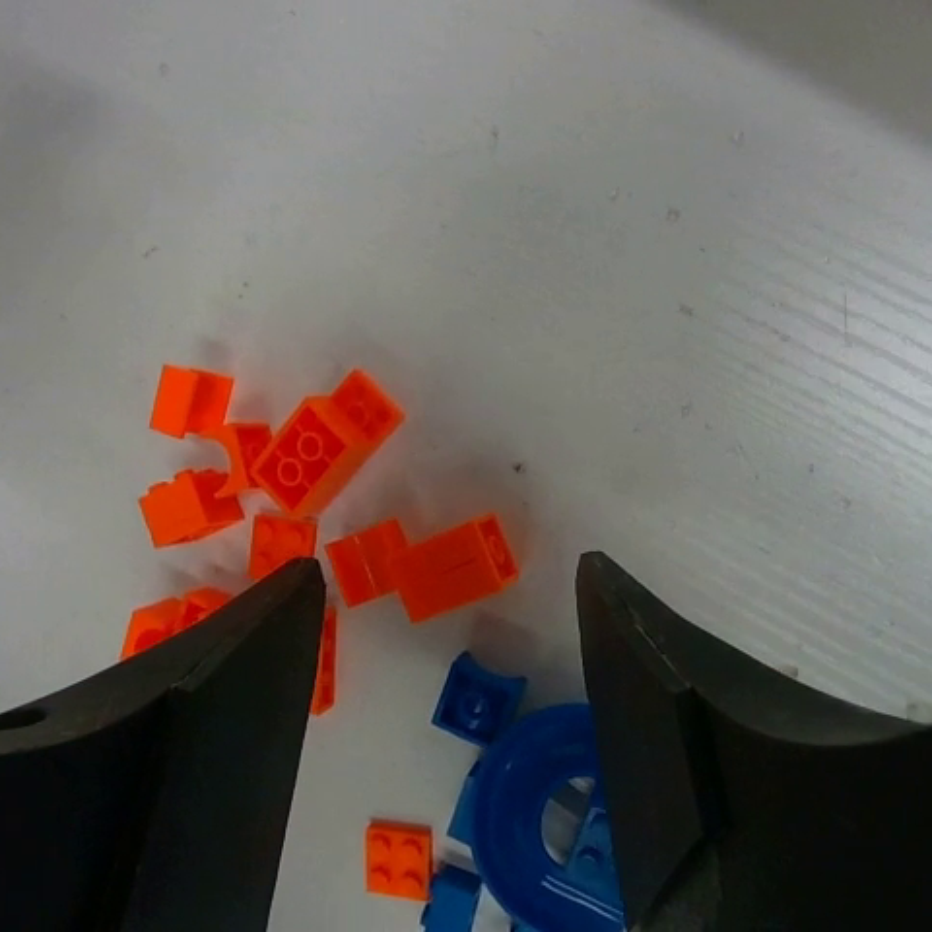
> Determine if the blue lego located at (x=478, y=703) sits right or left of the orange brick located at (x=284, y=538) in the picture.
right
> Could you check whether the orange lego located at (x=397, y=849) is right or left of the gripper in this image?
left
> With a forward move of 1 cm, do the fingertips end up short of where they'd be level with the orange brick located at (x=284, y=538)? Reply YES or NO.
YES
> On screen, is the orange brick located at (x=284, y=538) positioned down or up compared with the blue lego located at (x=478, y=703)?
up
